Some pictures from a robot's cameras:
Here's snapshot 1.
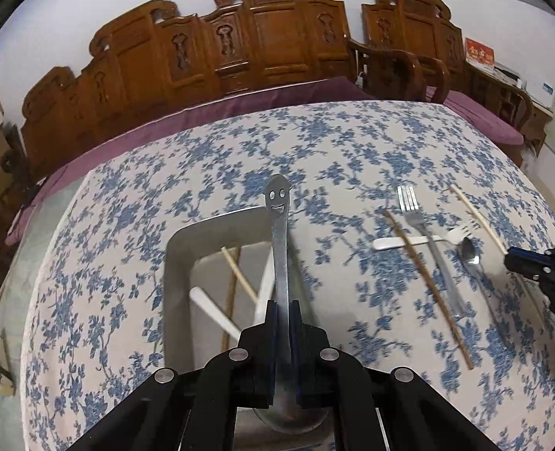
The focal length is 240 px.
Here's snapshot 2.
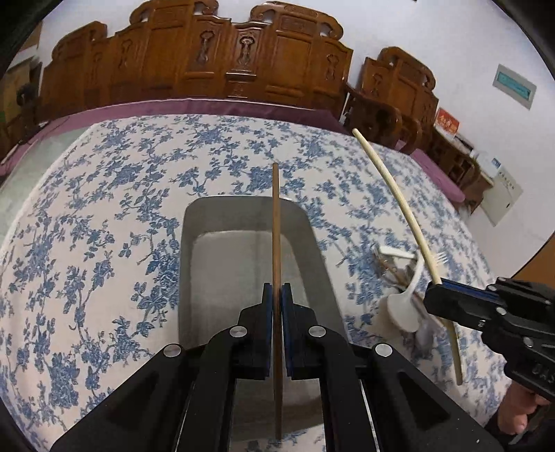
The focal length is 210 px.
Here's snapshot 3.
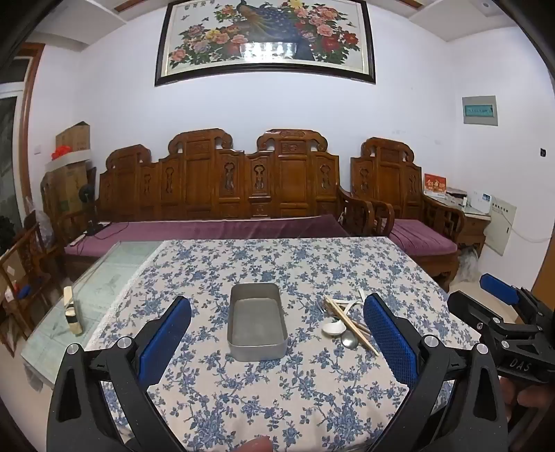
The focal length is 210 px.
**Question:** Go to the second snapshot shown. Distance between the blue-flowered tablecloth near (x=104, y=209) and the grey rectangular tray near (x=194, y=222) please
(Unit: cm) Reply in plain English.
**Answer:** approx 15.8 centimetres

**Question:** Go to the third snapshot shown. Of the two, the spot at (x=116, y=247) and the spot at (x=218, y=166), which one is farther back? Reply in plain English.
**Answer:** The spot at (x=218, y=166), I'd say.

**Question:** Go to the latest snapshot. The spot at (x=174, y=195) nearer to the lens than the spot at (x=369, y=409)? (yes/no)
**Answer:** no

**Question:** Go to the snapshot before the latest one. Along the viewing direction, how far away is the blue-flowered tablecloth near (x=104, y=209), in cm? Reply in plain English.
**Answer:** Depth: 22.4 centimetres.

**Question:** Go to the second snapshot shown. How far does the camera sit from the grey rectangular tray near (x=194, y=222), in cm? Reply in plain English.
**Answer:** Roughly 21.0 centimetres.

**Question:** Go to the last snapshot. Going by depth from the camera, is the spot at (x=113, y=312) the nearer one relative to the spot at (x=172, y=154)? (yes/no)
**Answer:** yes

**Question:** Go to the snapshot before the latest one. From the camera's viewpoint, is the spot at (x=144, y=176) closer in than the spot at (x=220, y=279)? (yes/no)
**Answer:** no

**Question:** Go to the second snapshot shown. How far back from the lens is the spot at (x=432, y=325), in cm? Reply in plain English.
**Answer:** Somewhere near 22.0 centimetres.

